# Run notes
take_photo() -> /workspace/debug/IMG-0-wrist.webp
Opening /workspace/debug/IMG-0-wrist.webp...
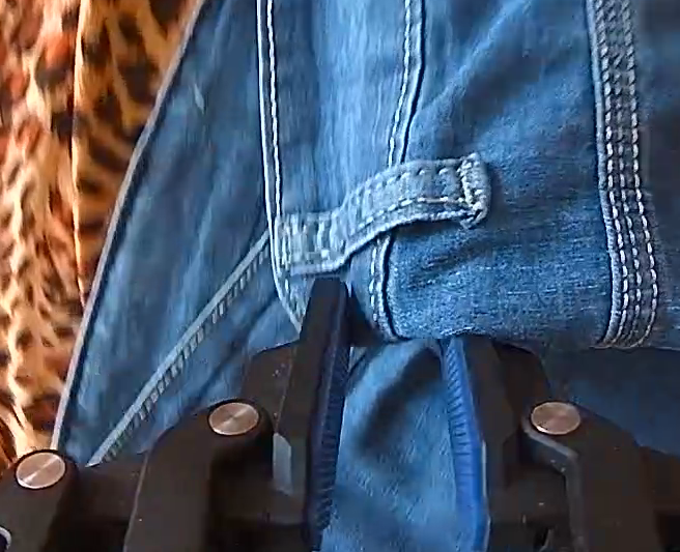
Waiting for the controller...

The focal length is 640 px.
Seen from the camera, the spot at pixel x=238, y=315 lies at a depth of 16.0 centimeters.
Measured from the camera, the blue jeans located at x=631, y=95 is 10.6 centimeters away.
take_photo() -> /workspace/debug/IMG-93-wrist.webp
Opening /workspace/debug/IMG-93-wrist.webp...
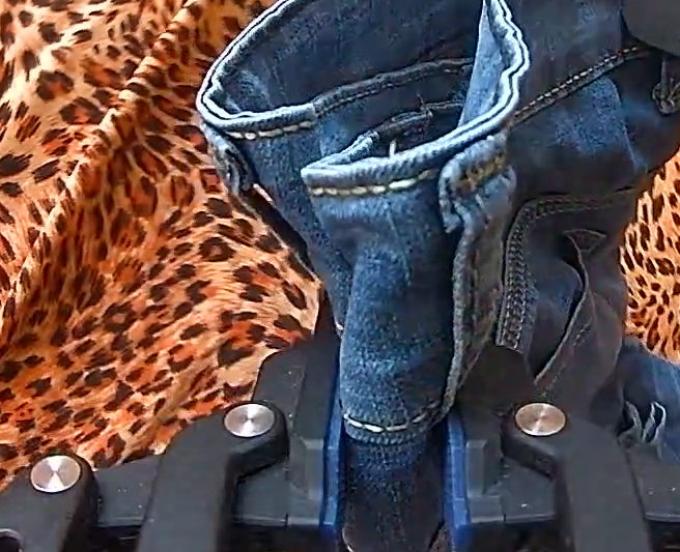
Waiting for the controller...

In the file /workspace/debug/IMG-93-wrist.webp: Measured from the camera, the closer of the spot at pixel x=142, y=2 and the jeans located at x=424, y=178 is the jeans located at x=424, y=178.
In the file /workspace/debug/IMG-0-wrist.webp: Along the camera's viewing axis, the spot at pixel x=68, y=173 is 17.3 centimeters out.
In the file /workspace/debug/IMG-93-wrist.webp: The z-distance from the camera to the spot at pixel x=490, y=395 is 9.5 centimeters.
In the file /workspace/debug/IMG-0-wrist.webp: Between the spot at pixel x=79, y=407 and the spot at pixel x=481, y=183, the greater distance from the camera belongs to the spot at pixel x=79, y=407.
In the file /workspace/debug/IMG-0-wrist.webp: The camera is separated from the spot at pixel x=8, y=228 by 17.4 centimeters.
